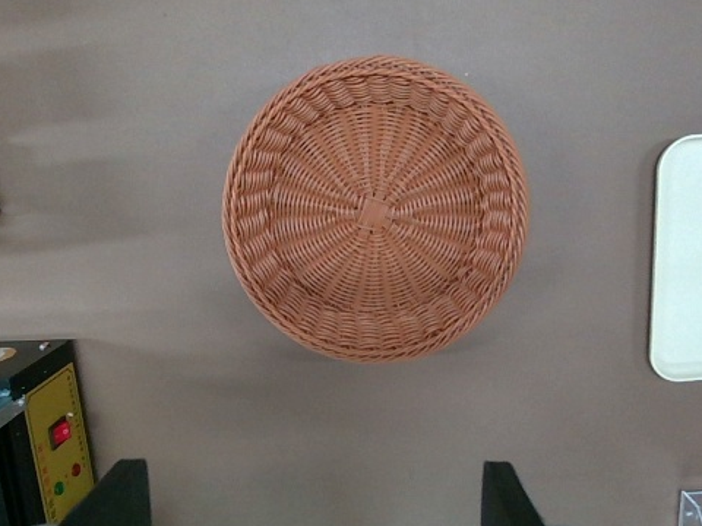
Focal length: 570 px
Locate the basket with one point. (x=376, y=206)
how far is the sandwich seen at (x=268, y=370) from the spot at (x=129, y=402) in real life I can't find the sandwich in this picture.
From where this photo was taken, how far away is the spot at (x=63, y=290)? About 63.4 centimeters from the camera.
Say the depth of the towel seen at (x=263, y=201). No towel in view, so I can't say.
